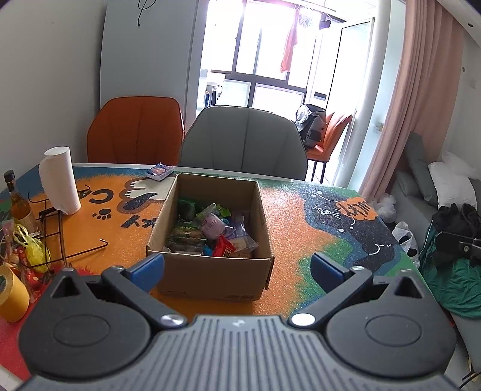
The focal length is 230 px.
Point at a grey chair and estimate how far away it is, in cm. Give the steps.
Position in the image: (243, 144)
Edges: (186, 133), (303, 147)
Apparent size = √((303 - 186)² + (147 - 133)²) = 118 px
Actual size ≈ 43.2 cm
Distance from the camera = focal length × actual size / apparent size = 230 × 43.2 / 118 = 84.2 cm
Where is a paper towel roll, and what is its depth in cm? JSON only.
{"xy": [59, 180], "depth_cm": 34.6}
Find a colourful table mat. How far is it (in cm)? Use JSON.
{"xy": [301, 229], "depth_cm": 49.1}
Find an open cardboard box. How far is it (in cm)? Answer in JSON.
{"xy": [210, 272], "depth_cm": 26.4}
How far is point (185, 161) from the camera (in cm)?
75.2
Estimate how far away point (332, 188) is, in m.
0.696
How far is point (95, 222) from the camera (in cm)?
39.8
